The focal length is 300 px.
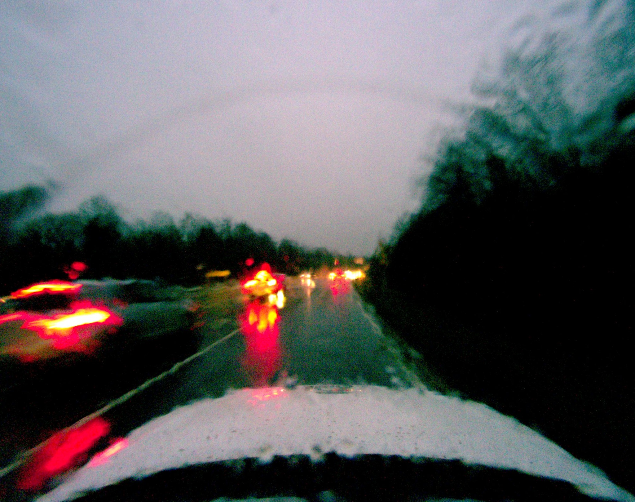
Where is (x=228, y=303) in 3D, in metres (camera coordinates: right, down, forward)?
(-9.72, 5.73, 32.91)

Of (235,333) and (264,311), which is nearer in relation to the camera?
(235,333)

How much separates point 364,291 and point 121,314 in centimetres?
2010

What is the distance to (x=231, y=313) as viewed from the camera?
32.8 metres

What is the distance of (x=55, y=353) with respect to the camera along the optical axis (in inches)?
162

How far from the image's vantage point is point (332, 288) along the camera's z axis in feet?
136

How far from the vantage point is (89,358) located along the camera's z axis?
14.3ft

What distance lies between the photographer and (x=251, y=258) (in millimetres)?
60048

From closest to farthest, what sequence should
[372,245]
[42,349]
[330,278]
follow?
[42,349] → [372,245] → [330,278]

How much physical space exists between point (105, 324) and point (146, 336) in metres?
1.16

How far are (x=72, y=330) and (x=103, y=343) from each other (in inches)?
20.3

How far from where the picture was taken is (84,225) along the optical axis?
46298 mm

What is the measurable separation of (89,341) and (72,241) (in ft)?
190

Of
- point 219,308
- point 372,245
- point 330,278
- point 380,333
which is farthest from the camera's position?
point 330,278

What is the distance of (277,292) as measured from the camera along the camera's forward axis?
1767cm

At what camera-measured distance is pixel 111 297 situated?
198 inches

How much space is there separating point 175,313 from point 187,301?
67 centimetres

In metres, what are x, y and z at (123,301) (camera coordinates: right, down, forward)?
(-3.29, 0.85, 5.14)

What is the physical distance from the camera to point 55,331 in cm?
417

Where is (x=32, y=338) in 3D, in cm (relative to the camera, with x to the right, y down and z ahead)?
(-388, 118, 412)

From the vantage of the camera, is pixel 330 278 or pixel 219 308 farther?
pixel 330 278

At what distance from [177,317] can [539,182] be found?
11.8m
